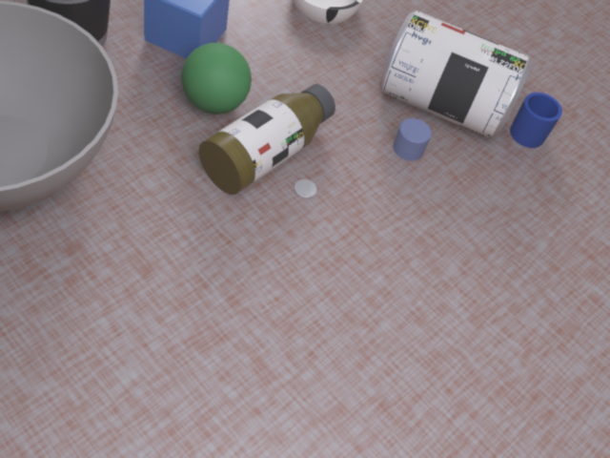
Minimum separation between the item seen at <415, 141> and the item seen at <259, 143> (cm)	5.5 centimeters
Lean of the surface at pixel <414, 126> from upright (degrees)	90 deg
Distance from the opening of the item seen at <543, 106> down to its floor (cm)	3.3 centimeters
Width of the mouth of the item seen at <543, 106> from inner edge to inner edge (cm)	2.7 centimeters
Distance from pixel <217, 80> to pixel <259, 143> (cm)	6.6 centimeters
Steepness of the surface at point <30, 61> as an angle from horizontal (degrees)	57 deg
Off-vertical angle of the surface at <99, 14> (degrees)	6 deg
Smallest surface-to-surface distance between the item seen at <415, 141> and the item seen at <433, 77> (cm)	1.7 centimeters
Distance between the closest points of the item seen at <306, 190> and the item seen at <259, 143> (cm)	1.9 centimeters
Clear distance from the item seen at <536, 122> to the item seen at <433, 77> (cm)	0.8 centimeters
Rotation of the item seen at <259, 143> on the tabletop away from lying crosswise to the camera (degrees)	46 deg
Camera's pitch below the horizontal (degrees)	54 deg
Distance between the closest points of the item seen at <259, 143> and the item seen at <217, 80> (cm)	1.6 centimeters
